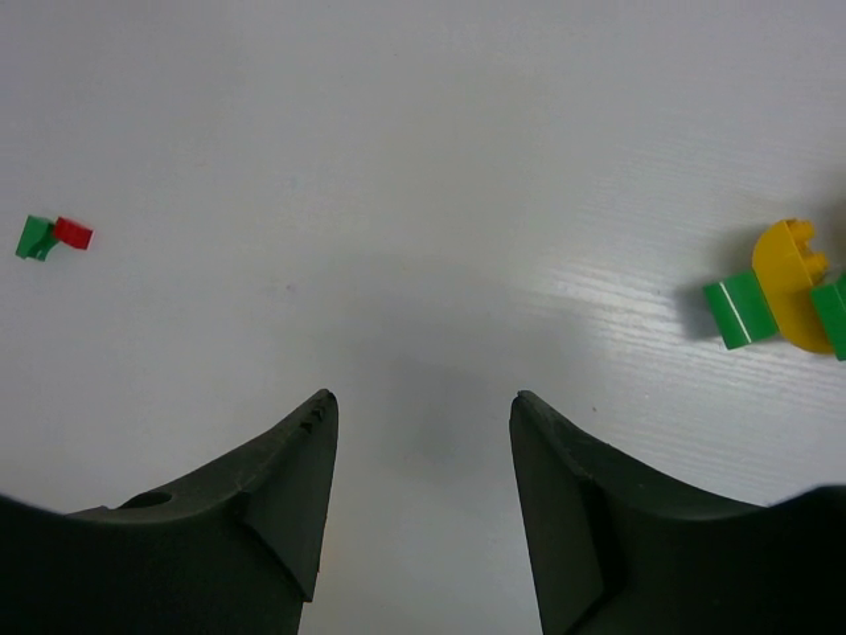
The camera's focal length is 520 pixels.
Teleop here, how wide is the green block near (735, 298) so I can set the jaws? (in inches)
The physical width of the green block near (735, 298) comes out to 0.9 in.
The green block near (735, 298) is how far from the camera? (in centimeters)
From the viewpoint of this photo, the green block near (735, 298) is 23.6 cm away.
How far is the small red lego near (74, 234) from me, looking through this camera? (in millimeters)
The distance between the lens and the small red lego near (74, 234) is 369 mm.
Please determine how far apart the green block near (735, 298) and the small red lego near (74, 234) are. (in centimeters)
The direct distance between the green block near (735, 298) and the small red lego near (74, 234) works out to 42.0 cm.
